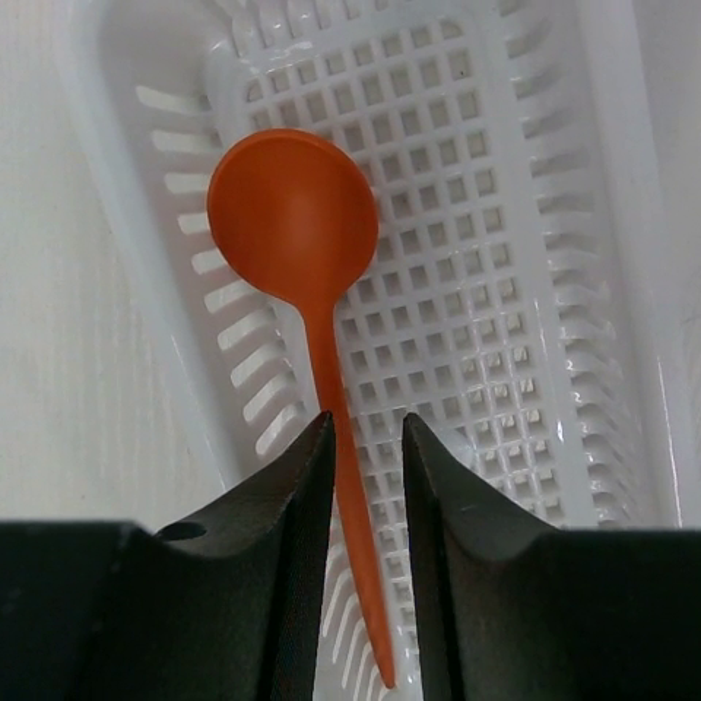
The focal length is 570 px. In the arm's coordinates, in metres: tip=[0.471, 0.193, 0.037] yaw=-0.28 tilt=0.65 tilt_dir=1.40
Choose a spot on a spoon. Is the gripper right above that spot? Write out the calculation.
Spoon: pixel (292, 212)
Spot straight below the gripper: (375, 401)
Error right in the picture ≈ -0.016 m
Error up in the picture ≈ 0.053 m
Picture right, in the arm's axes = (cos(yaw), sin(yaw)) = (cos(-0.28), sin(-0.28)) = (0.961, -0.276)
Picture up, in the arm's axes = (-sin(yaw), cos(yaw)) = (0.276, 0.961)
Move = error right × picture right + error up × picture up = -0.016 × (0.961, -0.276) + 0.053 × (0.276, 0.961) = (-0.001, 0.055) m
Goal = tip + move = (0.471, 0.193) + (-0.001, 0.055) = (0.470, 0.248) m
Length of the move = √((-0.001)² + 0.055²) = 0.055 m
Lined up (within 0.02 m)? 0.055 ≥ 0.02, so no
